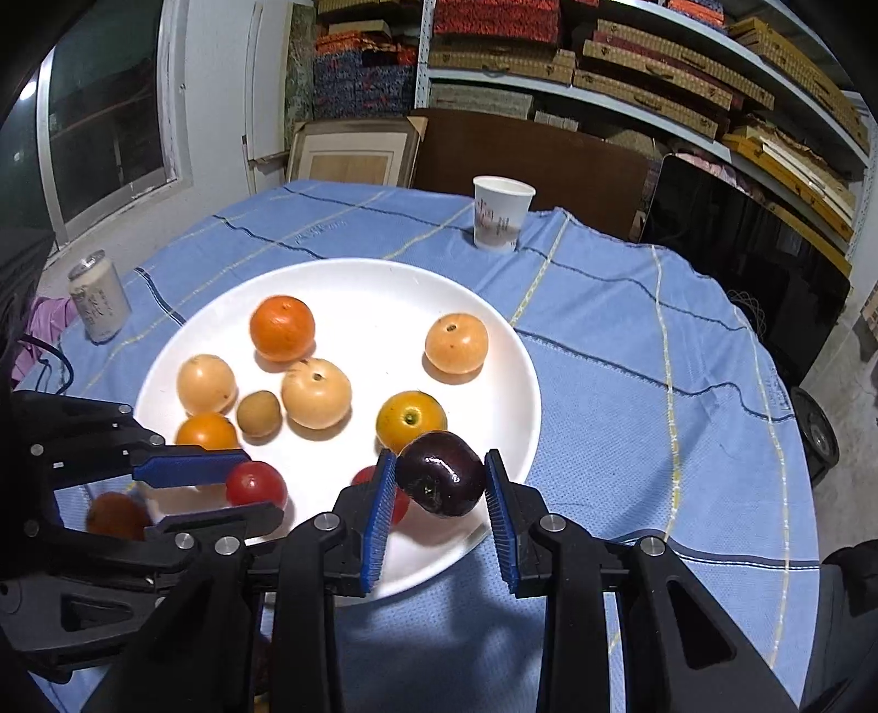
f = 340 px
In reality, the larger of the dark purple fruit @ x=440, y=471 and the paper cup is the paper cup.
Pushing the white plate @ x=376, y=310 to the dark purple fruit @ x=440, y=471 moves it, in depth from the camera, closer
Pushing the pale round fruit @ x=315, y=389 to the dark purple fruit @ x=440, y=471 moves it, in depth from the camera, closer
To get to the spot where the pale round fruit @ x=315, y=389 is, the paper cup @ x=501, y=199 should go, by the camera's axes, 5.2 inches left, 7.9 inches down and 6.3 inches back.
For the white plate @ x=376, y=310 versus the paper cup in the camera frame, the vertical direction is down.
the on-screen vertical direction for getting the dark purple fruit @ x=440, y=471 to the paper cup is up
